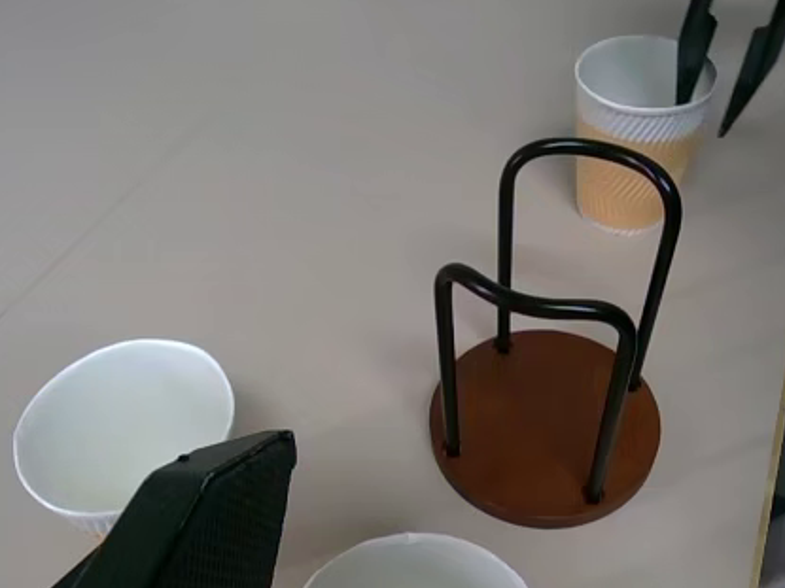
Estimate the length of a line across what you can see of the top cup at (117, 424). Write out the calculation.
Physical span ~ 7.4 cm
Edges: (30, 494), (207, 354)
Apparent span = sqrt((207 - 30)**2 + (494 - 354)**2) = 226 px
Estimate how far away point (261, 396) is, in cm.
36.4
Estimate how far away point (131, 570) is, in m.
0.065
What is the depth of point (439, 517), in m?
0.324
